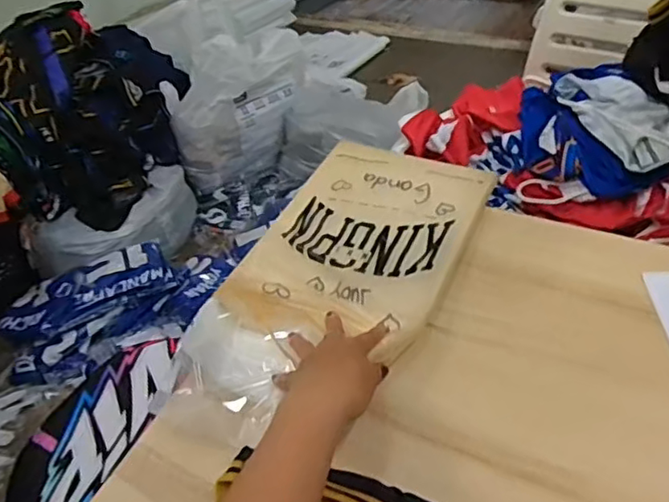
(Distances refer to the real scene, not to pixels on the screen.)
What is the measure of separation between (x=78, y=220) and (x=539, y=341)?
4.685 ft

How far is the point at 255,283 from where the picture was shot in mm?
653

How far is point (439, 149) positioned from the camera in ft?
2.96

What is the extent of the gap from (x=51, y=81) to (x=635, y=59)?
1420mm

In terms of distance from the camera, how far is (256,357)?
613mm

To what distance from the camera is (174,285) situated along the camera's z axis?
62.52 inches

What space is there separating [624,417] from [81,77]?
5.404ft

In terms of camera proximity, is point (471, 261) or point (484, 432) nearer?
point (484, 432)

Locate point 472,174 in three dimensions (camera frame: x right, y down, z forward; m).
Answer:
(0.174, -0.096, 0.772)

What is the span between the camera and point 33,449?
2.711ft

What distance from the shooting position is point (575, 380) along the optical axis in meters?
0.56

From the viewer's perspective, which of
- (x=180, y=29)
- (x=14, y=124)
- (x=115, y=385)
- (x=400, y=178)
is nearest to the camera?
(x=400, y=178)

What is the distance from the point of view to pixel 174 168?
189.8cm

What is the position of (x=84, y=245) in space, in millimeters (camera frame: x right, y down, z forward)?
(-695, -14, 1695)

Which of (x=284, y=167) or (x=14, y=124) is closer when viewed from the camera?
(x=14, y=124)

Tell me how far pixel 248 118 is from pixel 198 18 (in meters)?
0.56

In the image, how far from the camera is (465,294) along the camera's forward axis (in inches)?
25.52

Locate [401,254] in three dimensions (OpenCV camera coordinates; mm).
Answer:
(74, 4, 674)

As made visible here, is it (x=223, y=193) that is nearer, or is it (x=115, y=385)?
(x=115, y=385)

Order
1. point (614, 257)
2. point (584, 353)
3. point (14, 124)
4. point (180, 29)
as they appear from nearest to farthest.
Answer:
point (584, 353) → point (614, 257) → point (14, 124) → point (180, 29)

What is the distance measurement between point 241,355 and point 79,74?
4.582ft

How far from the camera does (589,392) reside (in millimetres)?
553

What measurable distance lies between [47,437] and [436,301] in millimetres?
565
